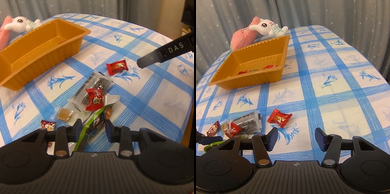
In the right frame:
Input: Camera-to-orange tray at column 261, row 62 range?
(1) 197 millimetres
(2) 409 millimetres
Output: (2)
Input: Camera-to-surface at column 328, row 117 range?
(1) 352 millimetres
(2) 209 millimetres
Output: (2)
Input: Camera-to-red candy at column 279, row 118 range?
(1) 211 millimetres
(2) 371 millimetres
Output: (1)
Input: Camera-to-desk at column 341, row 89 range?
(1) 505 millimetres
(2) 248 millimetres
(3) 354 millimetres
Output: (2)
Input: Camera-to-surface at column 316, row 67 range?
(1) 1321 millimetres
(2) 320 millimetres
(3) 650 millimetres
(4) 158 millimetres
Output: (2)
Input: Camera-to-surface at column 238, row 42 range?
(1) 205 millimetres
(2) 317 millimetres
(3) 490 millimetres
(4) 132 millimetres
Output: (3)
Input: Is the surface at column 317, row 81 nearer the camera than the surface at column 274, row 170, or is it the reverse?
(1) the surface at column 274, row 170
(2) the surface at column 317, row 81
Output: (1)
